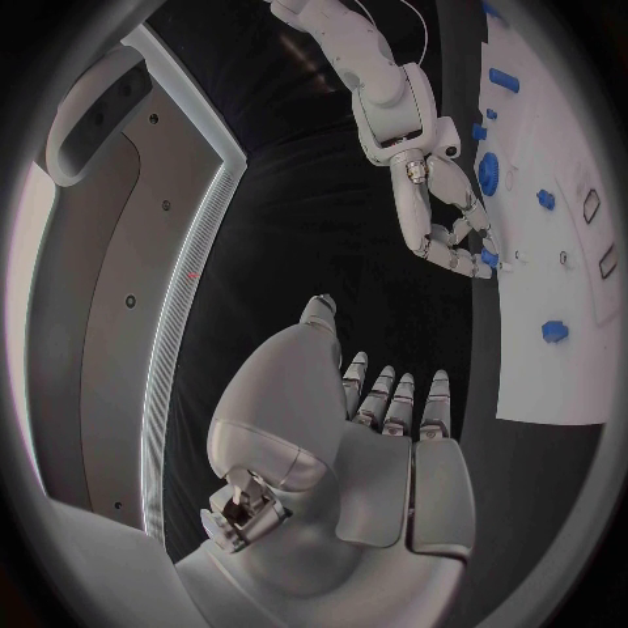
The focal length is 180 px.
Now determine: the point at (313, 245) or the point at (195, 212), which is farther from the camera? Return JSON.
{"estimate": "point at (195, 212)"}

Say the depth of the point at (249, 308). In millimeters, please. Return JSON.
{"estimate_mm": 891}

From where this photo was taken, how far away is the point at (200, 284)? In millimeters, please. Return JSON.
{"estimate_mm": 1190}

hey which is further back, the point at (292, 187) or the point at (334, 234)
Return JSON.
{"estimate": "point at (292, 187)"}

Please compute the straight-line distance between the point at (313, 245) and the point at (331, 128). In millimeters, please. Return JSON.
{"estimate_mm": 959}

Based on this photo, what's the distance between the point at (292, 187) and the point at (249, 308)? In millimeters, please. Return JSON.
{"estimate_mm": 679}

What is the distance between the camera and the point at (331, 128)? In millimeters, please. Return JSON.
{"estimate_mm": 1120}

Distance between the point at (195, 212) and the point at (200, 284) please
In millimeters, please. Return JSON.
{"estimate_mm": 478}

